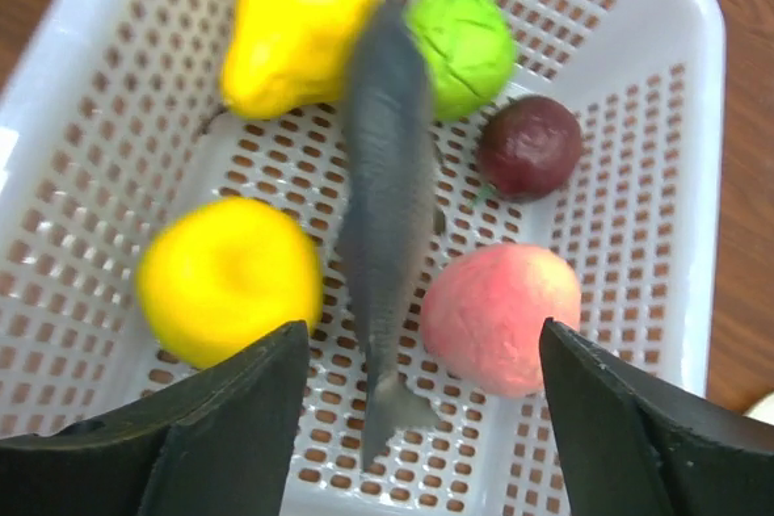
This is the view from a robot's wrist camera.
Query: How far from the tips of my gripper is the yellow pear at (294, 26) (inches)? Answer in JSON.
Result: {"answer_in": 6.1}
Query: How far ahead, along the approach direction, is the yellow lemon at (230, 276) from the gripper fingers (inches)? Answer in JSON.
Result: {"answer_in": 1.7}
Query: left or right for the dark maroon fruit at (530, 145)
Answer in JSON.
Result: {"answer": "right"}
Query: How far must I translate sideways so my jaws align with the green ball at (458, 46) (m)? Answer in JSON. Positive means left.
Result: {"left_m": -0.016}
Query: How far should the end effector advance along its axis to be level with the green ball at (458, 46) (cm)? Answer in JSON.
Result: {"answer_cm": 16.3}
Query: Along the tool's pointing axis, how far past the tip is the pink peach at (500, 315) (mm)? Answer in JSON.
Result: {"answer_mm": 46}
